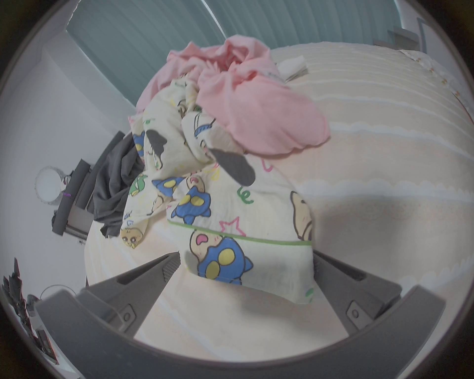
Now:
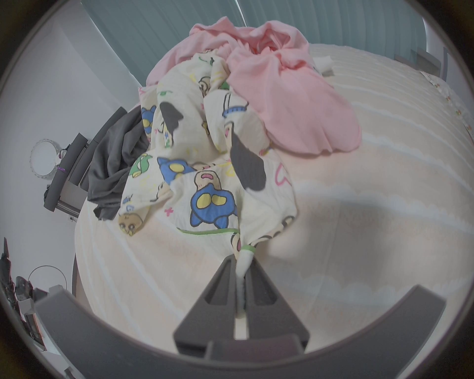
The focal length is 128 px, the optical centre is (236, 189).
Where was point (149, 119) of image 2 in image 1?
[141, 144]
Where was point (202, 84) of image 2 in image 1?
[180, 106]
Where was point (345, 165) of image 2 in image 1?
[316, 159]
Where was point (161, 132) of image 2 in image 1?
[151, 154]
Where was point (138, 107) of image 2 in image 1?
[131, 134]
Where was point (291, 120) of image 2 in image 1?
[252, 128]
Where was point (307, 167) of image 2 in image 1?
[279, 167]
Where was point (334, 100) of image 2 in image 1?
[290, 99]
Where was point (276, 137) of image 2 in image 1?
[244, 145]
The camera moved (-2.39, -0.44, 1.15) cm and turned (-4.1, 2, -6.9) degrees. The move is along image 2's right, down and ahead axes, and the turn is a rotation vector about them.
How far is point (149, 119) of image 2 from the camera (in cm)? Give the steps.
Match in image 1: (141, 144)
Lens distortion: too large to triangulate
Depth: about 14.2 cm
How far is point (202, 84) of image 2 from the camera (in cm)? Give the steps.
Match in image 1: (180, 106)
Lens distortion: too large to triangulate
Depth: about 11.2 cm
